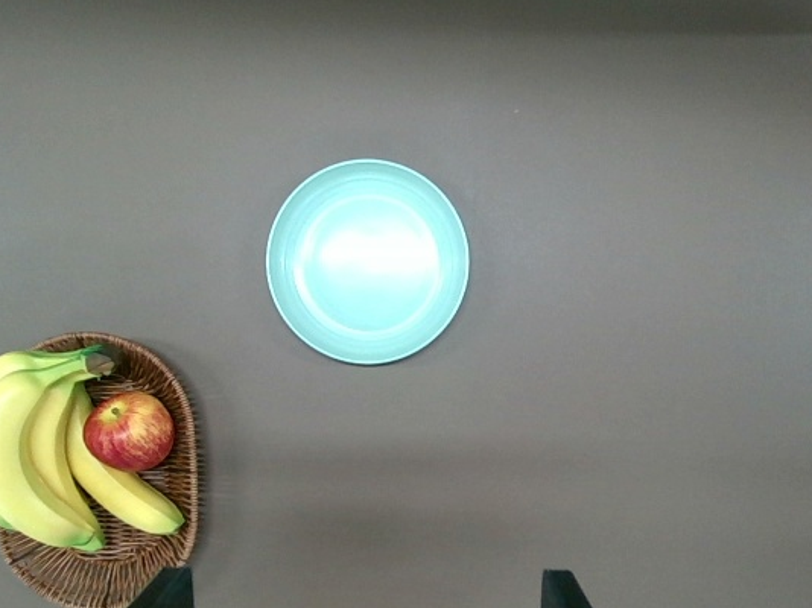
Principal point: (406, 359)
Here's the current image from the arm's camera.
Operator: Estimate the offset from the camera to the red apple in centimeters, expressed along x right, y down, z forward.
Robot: (-25.1, 6.4, 53.3)
